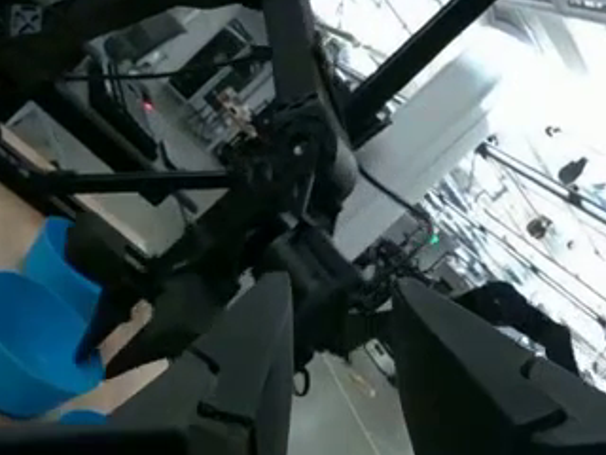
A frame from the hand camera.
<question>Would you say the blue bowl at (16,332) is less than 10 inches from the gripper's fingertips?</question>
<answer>no</answer>
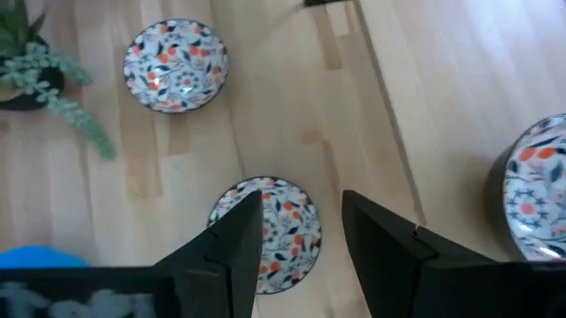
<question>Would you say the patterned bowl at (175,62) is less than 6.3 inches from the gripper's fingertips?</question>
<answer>no</answer>
